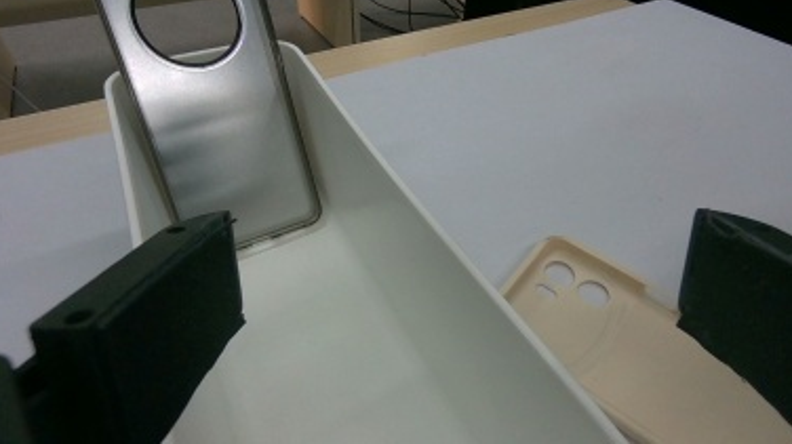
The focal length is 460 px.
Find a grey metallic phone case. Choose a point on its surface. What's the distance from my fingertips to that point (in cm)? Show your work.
Where the fingertips would meet: pixel (461, 222), depth ~ 11.4 cm
Grey metallic phone case: pixel (218, 116), depth ~ 25.1 cm
Forward = object depth - fingertip depth = 25.1 - 11.4 = 13.7 cm
Right of the fingertips ~ -12.2 cm
Down from the fingertips ~ -4.9 cm
Distance = sqrt(forward**2 + right**2 + down**2) = sqrt(13.7**2 + (-12.2)**2 + (-4.9)**2) = 19.0 cm
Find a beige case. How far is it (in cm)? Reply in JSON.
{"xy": [672, 396], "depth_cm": 21.5}
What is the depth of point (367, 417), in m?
0.201
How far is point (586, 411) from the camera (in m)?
0.117
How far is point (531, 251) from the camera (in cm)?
27.4
